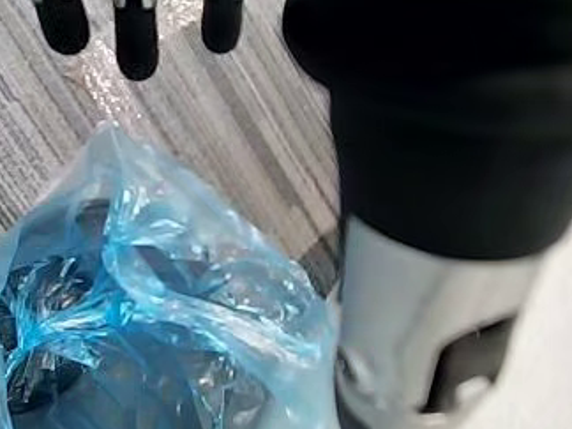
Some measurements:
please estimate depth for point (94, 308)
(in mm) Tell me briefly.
About 541 mm from the camera.
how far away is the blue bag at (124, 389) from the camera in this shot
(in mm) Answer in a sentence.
I'd say 506 mm.
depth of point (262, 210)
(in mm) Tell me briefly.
About 747 mm from the camera.
